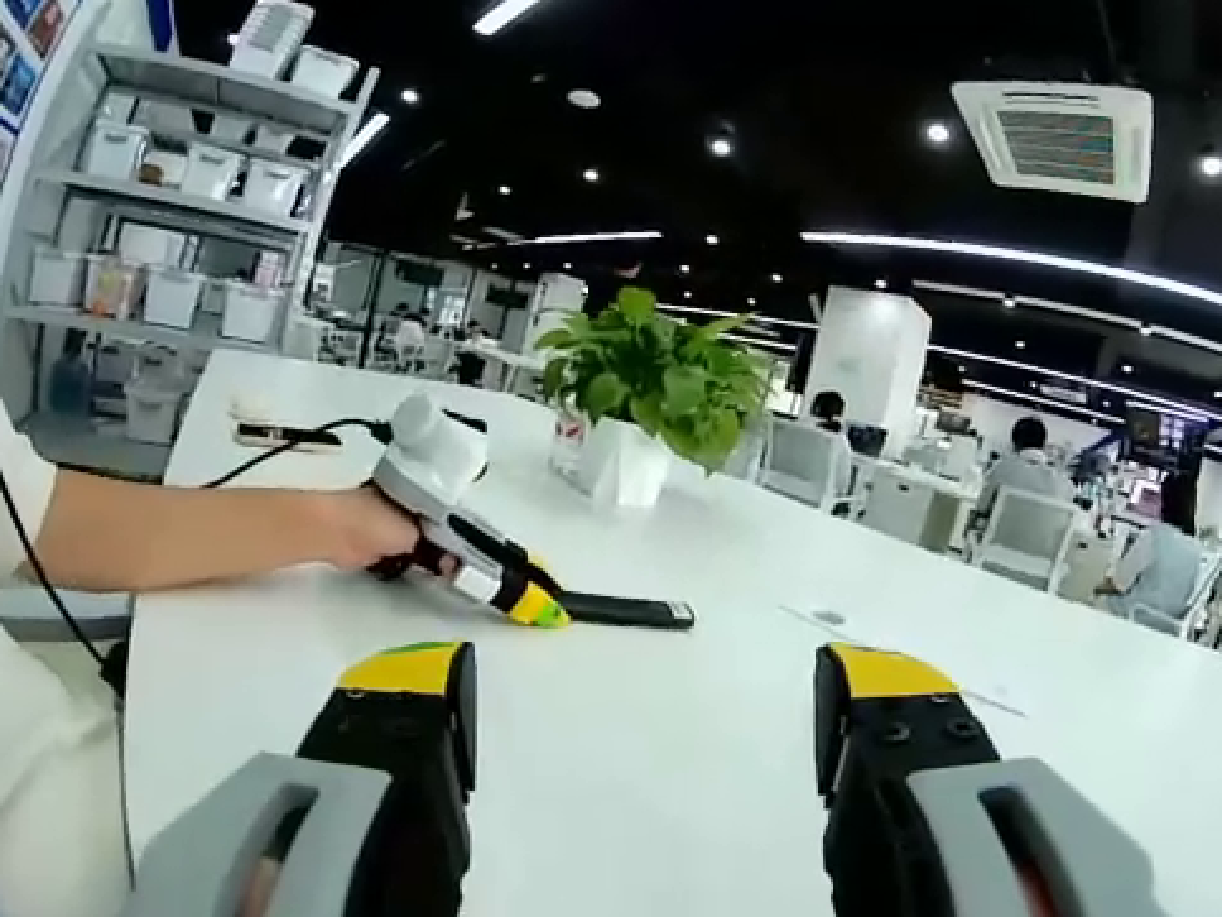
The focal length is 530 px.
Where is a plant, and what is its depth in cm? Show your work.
Position in the image: (629, 362)
Endpoints: (566, 326), (762, 407)
Size in pixels = sqrt((762 - 566)**2 + (407 - 326)**2) = 212 px
Physical size ~ 33.2 cm
Depth = focal length * physical size / size in pixels = 530 * 33.2 / 212 = 83.0 cm
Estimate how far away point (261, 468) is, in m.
0.51
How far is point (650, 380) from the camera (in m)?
0.75
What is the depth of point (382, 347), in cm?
593.3
